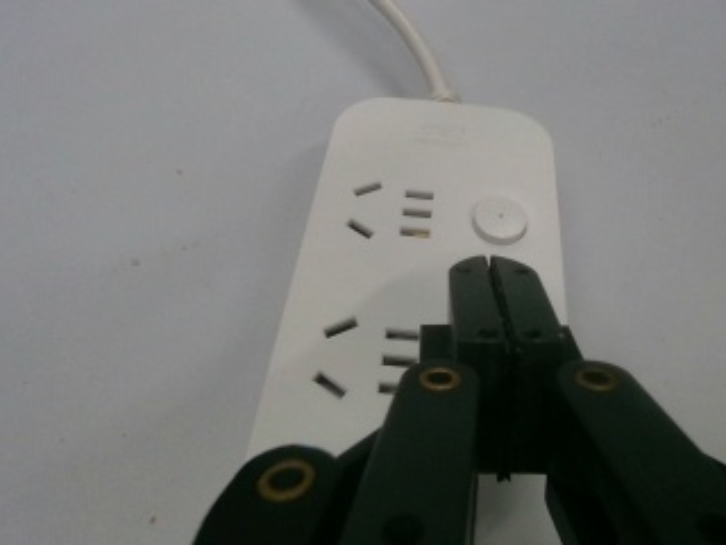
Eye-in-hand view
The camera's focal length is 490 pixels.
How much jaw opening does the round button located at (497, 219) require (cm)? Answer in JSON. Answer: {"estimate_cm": 1.5}
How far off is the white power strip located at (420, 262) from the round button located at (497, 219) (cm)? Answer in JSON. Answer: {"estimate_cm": 2.4}
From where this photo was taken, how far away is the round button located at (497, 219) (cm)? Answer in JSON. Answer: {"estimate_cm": 13.1}
